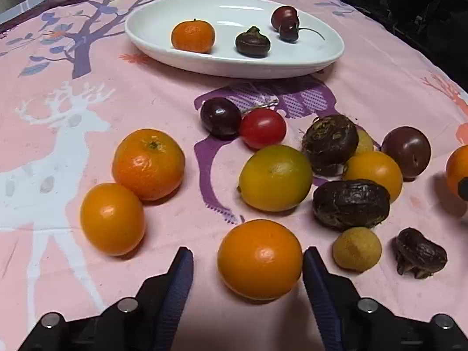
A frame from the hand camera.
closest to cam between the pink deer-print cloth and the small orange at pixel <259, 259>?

It looks like the small orange is nearer.

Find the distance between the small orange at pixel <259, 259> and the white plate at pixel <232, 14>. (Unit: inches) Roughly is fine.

Straight line: 14 inches.

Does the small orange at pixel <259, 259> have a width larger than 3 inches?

No

